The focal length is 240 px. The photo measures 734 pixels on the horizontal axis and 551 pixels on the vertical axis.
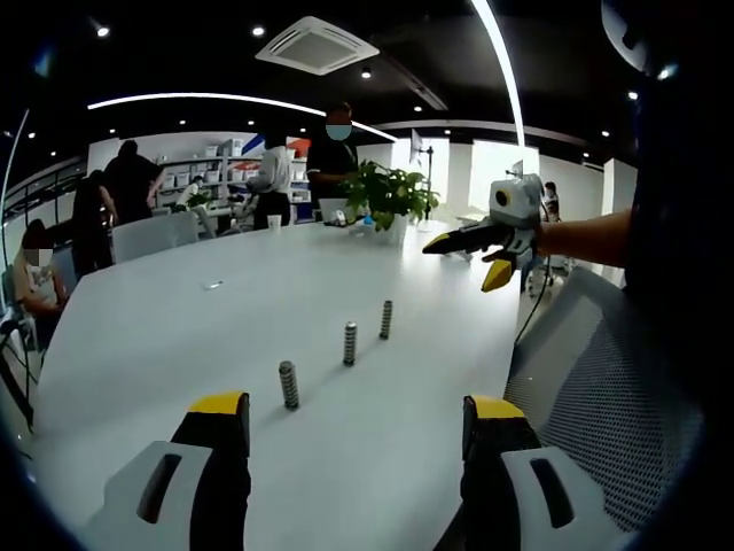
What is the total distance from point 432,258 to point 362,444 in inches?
27.90

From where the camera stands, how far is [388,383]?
10.45 inches

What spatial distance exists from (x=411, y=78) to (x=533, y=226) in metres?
4.022

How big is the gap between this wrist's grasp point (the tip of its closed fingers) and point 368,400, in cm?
14.1

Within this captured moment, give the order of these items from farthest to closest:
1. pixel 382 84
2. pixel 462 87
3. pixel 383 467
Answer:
pixel 382 84
pixel 462 87
pixel 383 467

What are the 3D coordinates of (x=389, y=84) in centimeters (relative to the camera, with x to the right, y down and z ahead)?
(45.3, -343.8, 308.4)

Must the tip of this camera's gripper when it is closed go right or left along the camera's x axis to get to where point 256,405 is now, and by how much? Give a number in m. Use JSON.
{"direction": "left", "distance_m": 0.116}

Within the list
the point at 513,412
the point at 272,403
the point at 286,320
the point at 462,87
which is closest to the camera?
the point at 513,412

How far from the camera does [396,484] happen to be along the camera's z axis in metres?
0.146

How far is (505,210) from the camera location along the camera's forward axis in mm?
294

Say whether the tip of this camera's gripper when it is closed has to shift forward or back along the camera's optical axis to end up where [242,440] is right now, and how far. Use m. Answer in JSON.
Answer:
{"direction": "back", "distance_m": 0.044}

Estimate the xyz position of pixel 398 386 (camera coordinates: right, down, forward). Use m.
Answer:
(0.041, 0.117, 0.261)

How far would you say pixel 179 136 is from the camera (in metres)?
3.518

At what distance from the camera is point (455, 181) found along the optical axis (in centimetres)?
456.0

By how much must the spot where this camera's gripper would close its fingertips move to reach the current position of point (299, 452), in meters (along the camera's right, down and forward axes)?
(-0.059, 0.089, 0.055)

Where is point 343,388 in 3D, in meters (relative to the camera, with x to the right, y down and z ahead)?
(-0.022, 0.116, 0.254)

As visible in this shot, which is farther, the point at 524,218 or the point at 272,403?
the point at 524,218

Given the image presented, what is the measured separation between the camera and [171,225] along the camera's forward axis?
0.847m

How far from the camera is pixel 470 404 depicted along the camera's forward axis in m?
0.092

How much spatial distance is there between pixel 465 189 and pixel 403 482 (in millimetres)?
5251

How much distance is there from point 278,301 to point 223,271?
270mm

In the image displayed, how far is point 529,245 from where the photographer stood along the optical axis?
0.266m

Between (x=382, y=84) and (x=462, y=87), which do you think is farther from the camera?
(x=382, y=84)

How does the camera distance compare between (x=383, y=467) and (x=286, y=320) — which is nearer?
(x=383, y=467)

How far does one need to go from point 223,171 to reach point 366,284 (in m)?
5.765

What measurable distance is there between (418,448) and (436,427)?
1.29 inches

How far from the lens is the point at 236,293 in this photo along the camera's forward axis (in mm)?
470
